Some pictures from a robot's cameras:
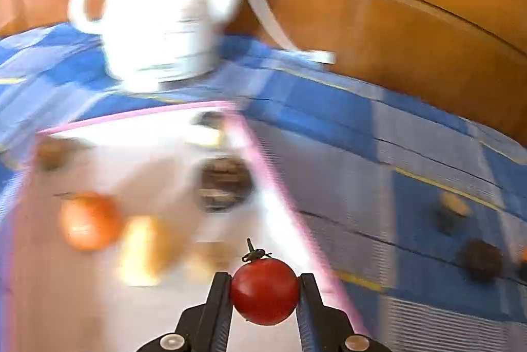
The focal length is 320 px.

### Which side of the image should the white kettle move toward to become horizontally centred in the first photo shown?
right

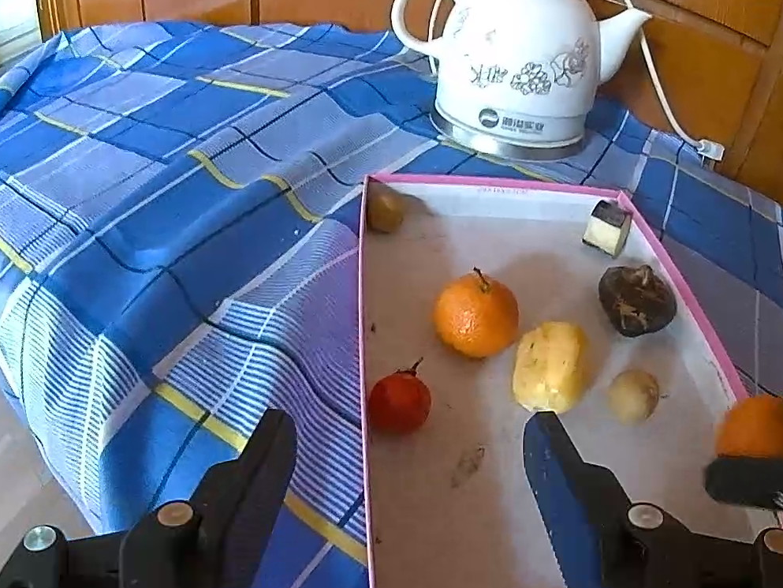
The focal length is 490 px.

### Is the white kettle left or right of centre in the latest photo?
right

